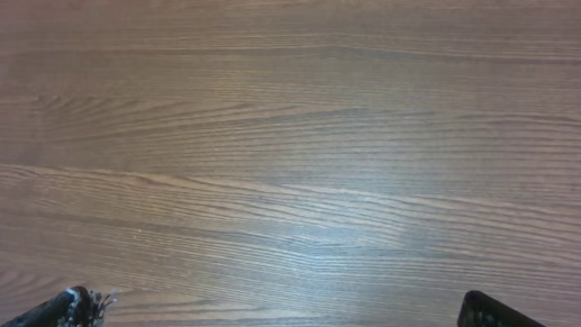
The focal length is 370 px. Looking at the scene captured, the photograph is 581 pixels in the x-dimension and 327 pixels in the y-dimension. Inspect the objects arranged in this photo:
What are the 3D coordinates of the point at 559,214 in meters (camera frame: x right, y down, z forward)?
(0.332, 0.063, 0.452)

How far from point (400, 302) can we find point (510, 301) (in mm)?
127

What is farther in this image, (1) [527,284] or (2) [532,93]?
(2) [532,93]

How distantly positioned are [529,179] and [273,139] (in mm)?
341

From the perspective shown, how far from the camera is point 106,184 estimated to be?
1.781 feet

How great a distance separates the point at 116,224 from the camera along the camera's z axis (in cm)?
52.2

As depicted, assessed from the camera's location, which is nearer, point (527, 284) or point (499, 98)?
point (527, 284)

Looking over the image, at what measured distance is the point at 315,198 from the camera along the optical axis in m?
0.497

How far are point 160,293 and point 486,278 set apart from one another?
0.418m

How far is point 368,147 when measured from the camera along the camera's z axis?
50.8 centimetres

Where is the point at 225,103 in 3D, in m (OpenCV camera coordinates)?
(-0.100, -0.090, 0.557)

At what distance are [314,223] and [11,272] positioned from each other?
45.2cm

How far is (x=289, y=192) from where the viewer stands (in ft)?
1.651

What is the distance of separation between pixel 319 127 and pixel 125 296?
358 mm

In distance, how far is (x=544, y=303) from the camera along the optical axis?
0.425 m

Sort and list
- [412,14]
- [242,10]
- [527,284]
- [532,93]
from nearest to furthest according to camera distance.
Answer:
1. [527,284]
2. [532,93]
3. [412,14]
4. [242,10]

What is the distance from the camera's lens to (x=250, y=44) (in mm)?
584

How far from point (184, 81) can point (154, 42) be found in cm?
9.9

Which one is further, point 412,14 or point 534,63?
point 412,14

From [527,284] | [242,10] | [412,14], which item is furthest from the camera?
[242,10]

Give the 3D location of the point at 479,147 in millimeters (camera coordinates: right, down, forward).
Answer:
(251, -21, 489)

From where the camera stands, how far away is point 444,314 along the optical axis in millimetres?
435

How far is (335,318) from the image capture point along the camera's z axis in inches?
17.67
